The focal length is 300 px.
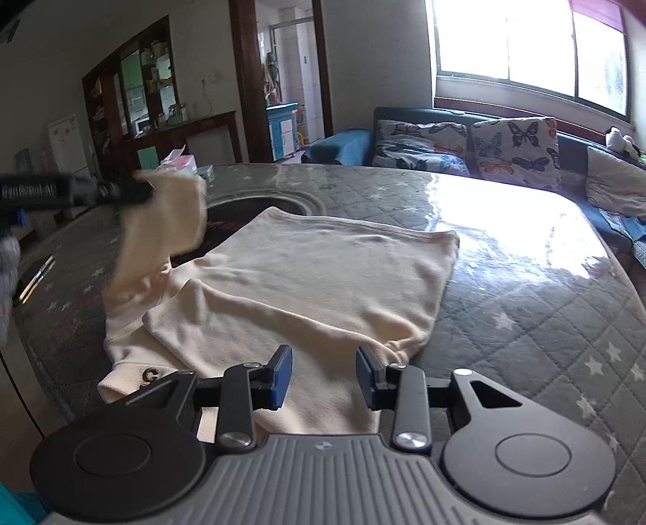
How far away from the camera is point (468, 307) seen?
25.5cm

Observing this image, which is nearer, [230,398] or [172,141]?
[230,398]

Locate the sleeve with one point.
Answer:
(161, 225)

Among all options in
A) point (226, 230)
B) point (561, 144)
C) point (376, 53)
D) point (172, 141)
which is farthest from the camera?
point (172, 141)

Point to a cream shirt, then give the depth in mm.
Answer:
[315,275], 309 mm

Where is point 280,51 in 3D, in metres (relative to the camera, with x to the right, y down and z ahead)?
(-0.639, -3.361, 3.442)

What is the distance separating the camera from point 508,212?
420mm

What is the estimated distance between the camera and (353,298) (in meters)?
0.274

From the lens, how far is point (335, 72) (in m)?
1.873

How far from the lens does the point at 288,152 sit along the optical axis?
3562 mm

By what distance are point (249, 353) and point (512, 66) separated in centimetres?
305.5

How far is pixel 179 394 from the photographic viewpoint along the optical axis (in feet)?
0.239

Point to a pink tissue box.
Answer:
(179, 161)

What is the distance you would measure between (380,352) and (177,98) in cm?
336.0

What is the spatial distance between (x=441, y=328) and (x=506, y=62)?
294.3 centimetres

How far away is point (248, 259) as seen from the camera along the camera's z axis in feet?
1.149

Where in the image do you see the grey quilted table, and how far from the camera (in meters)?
[525, 323], 0.229 meters

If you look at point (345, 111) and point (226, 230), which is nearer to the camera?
point (226, 230)

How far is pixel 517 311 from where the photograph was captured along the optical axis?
9.55 inches

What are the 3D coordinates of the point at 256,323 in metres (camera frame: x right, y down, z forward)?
(-0.056, 0.037, 0.249)

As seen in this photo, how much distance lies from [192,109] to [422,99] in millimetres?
2179
